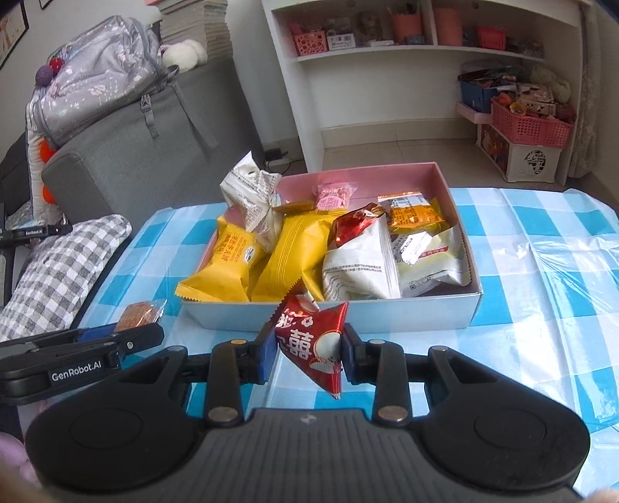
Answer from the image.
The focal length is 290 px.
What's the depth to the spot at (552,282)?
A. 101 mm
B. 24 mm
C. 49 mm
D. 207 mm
D
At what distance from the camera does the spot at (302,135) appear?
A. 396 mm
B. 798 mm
B
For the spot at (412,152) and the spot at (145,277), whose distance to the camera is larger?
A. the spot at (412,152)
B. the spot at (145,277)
A
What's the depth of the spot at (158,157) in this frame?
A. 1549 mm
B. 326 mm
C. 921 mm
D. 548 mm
D
